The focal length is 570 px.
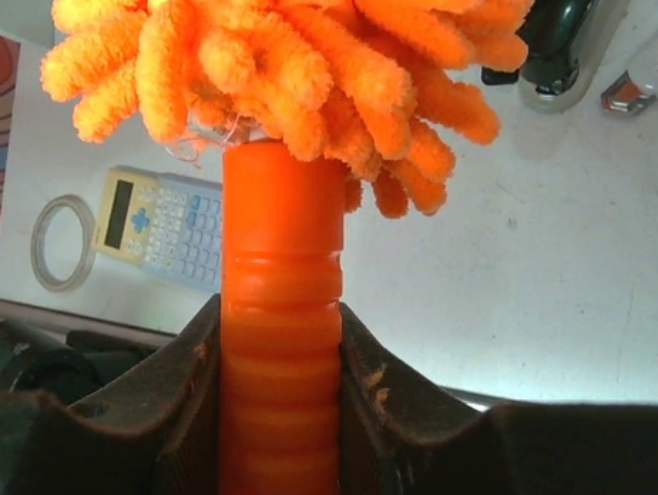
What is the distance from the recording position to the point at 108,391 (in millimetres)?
83

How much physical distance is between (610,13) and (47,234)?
0.51 metres

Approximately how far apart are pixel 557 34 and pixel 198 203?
275mm

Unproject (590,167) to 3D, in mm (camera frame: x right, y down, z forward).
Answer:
(145, -44, 323)

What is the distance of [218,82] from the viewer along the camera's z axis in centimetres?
8.8

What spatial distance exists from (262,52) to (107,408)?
0.06 meters

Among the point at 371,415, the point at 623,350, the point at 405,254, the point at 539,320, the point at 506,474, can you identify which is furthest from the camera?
the point at 405,254

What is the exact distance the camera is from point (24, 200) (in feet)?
1.91

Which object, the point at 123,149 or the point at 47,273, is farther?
the point at 47,273

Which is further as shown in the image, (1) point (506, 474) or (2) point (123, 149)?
(2) point (123, 149)

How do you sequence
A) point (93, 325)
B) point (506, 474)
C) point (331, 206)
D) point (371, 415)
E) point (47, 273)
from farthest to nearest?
point (47, 273) > point (93, 325) > point (331, 206) > point (371, 415) > point (506, 474)

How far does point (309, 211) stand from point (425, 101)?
0.03 metres

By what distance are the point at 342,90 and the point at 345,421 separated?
0.06 meters

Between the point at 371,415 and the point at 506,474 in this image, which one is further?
the point at 371,415

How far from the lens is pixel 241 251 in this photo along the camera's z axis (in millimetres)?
107

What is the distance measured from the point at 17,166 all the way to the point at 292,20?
60.2cm

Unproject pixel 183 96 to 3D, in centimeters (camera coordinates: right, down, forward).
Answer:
(-2.4, -2.5, 9.0)

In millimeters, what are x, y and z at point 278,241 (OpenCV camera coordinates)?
(-10, -1, 105)

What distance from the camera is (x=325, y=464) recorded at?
107 millimetres

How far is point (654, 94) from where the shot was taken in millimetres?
303

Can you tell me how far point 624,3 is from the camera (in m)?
0.32

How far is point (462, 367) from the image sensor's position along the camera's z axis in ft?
1.14

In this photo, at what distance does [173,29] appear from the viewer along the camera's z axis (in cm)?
8.9
